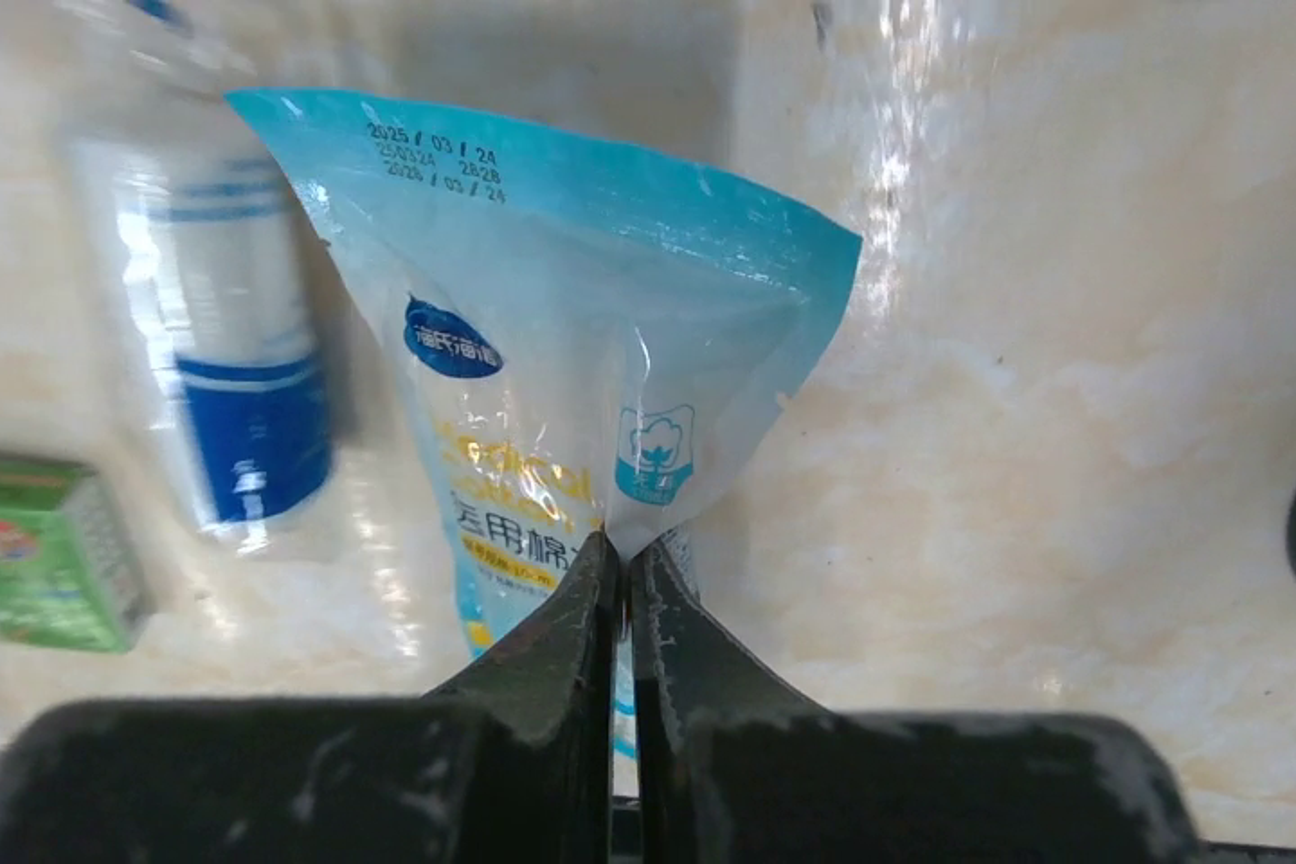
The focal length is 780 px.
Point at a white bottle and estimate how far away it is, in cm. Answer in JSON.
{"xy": [184, 197], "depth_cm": 12.3}
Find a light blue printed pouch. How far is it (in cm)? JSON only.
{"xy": [602, 292], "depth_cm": 12.4}
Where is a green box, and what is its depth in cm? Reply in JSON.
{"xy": [20, 513], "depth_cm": 18.8}
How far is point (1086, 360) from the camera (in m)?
0.157
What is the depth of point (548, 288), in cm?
12.7
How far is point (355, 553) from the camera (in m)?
0.210
